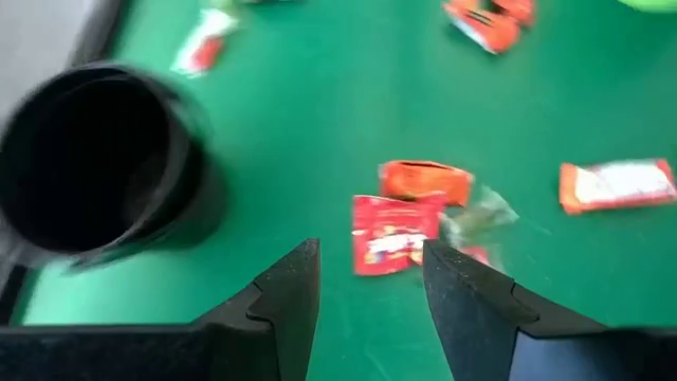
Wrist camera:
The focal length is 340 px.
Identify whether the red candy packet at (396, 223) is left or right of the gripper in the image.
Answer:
right
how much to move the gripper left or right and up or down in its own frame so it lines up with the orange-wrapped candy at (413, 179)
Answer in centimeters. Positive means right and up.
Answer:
[+5.2, -3.5]
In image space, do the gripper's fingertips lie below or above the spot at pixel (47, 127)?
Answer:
Below
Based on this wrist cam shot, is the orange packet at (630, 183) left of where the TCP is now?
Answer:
No
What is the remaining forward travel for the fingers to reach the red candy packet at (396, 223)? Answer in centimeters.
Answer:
17.0
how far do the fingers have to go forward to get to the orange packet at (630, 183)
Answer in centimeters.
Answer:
16.6
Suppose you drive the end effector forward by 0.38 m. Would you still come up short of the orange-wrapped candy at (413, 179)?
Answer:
No
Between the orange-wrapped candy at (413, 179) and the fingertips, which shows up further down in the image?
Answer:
The fingertips
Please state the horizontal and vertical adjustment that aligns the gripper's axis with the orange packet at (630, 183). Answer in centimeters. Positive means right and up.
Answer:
[+22.4, -3.1]
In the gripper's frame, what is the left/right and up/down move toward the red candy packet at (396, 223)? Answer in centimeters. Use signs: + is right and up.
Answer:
[+3.6, -6.9]
